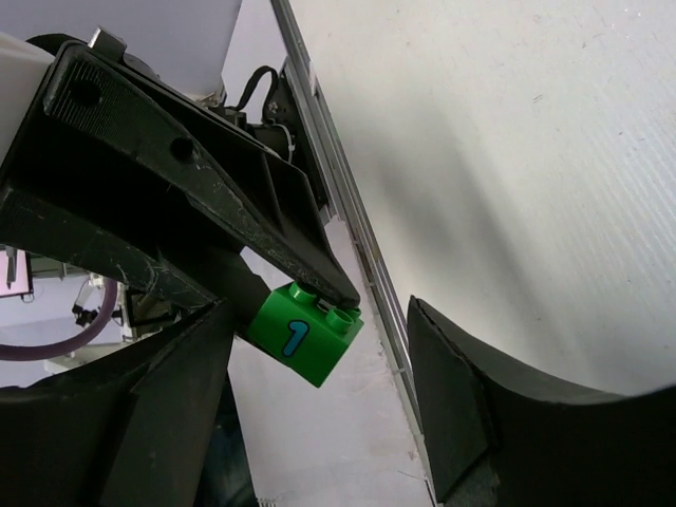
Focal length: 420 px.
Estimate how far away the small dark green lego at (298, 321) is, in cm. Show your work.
True size ≈ 3.1 cm
Opposite edges: (266, 300), (343, 352)
Size in the image = √((343 - 266)² + (352 - 300)²) = 93 px
Distance = focal length × true size / size in the image = 420 × 3.1 / 93 = 14.0 cm
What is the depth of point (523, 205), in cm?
27.9
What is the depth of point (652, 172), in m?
0.214
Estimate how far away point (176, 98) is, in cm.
15.4
